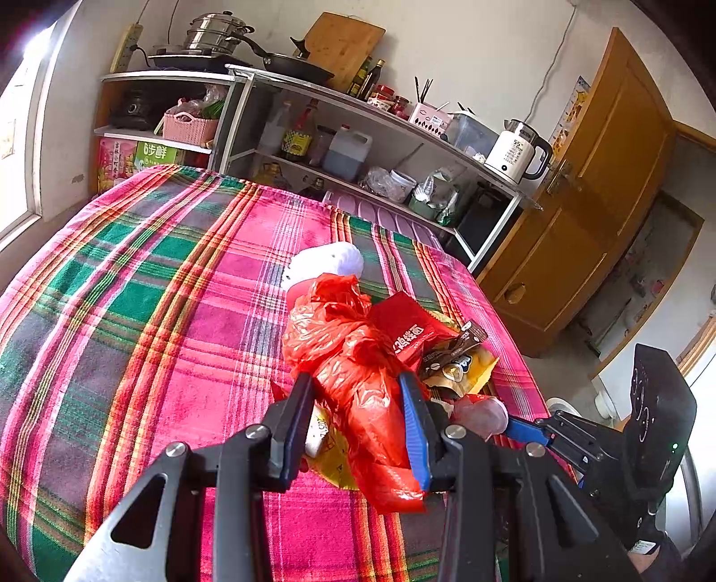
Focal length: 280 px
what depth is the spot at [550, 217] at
about 35.9 inches
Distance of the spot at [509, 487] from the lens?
about 2.3 inches
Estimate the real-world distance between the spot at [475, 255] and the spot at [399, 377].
about 40.1 inches
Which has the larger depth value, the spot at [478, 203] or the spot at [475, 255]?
the spot at [478, 203]
